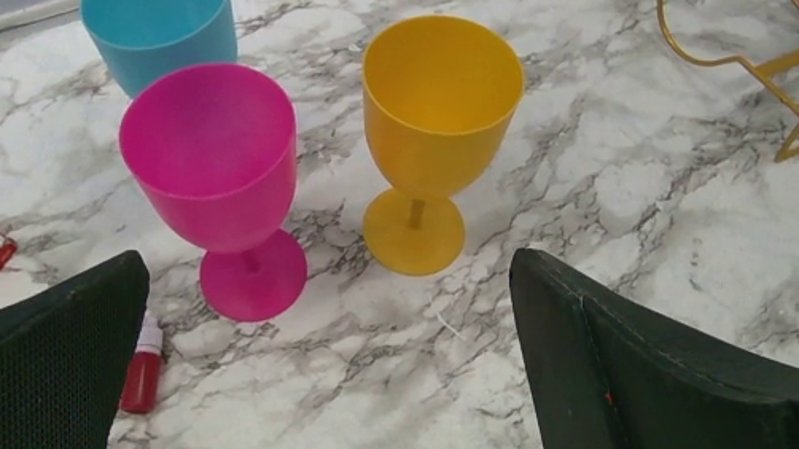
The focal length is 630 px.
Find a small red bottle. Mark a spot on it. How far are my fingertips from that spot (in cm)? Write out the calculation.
Where the fingertips would meet: pixel (328, 264), depth ≈ 14.9 cm
Small red bottle: pixel (142, 394), depth ≈ 37.6 cm
Ahead = object depth - fingertip depth = 37.6 - 14.9 = 22.7 cm
Right of the fingertips ≈ -12.4 cm
Down from the fingertips ≈ 10.7 cm
Straight-line distance = √(ahead² + right² + down²) = √(22.7² + (-12.4)² + 10.7²) = 28.0 cm
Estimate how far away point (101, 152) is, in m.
0.490
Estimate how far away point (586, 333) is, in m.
0.103
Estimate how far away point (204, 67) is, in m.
0.320
